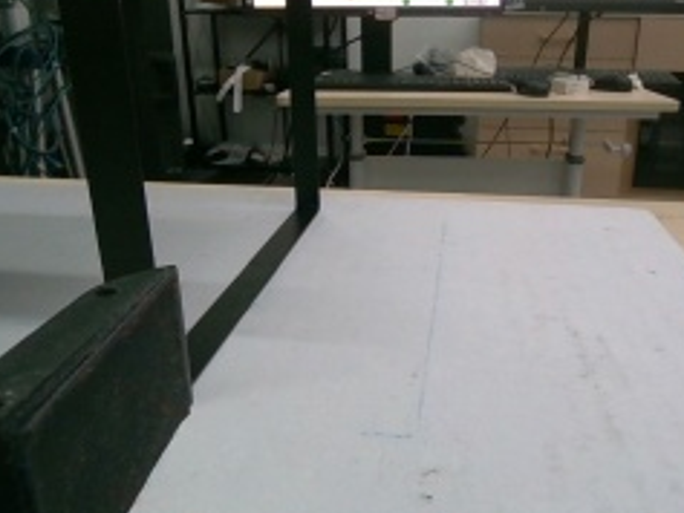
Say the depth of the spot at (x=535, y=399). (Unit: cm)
approximately 19.0 centimetres

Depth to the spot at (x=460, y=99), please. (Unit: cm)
approximately 120.4 centimetres

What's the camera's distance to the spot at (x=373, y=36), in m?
approximately 1.540 metres

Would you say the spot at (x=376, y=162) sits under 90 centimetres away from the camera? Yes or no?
no

